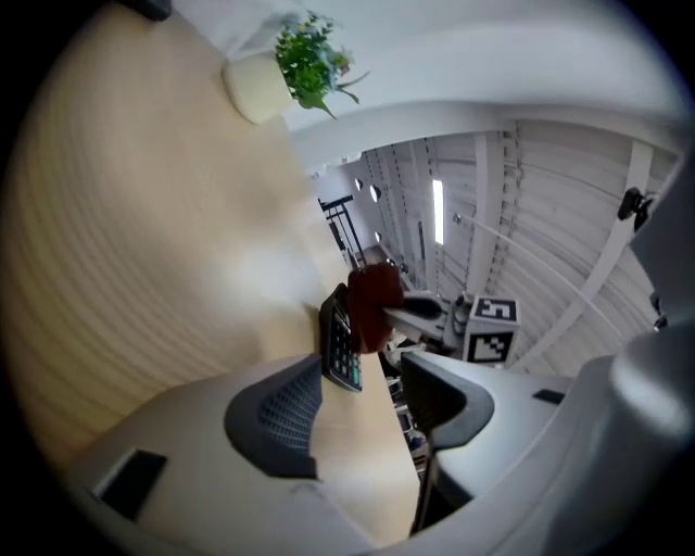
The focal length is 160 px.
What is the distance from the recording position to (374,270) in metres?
0.243

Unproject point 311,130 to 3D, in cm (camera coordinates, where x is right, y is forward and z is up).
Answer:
(-34.3, 90.9, 98.3)

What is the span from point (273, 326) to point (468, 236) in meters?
3.414

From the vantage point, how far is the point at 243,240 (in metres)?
0.132

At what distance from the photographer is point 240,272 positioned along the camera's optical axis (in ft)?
0.381

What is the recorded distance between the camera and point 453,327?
190mm

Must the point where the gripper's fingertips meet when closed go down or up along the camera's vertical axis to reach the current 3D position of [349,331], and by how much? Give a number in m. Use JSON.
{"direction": "down", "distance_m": 0.045}

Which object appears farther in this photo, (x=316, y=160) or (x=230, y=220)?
(x=316, y=160)

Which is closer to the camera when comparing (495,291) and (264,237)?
(264,237)

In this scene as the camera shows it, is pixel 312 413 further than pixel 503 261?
No

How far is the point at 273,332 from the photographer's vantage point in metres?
0.130

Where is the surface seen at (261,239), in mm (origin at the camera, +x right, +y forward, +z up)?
(-109, 162, 36)

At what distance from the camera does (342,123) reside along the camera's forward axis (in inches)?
36.43

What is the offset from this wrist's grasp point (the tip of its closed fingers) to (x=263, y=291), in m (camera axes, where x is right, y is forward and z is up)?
(-0.098, 0.029, 0.035)

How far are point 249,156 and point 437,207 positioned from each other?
3025mm

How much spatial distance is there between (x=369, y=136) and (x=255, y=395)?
146.0 centimetres

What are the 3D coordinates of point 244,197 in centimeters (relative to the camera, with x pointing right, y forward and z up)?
(-12.5, 14.8, 8.2)

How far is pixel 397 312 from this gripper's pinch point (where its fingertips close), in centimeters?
13.0

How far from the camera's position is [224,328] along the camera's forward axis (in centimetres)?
8.2

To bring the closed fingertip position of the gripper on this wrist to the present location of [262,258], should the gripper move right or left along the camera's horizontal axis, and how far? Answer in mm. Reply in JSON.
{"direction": "left", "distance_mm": 109}

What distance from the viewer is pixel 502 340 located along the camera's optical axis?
14.3 centimetres

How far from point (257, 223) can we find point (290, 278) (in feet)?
0.263

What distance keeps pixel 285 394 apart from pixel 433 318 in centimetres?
20.8

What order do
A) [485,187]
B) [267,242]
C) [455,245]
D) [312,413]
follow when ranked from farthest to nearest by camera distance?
1. [455,245]
2. [485,187]
3. [267,242]
4. [312,413]

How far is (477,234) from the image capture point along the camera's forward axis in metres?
2.258

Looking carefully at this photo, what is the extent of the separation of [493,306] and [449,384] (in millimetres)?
167

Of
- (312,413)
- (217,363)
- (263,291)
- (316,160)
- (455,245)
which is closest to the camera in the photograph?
(217,363)
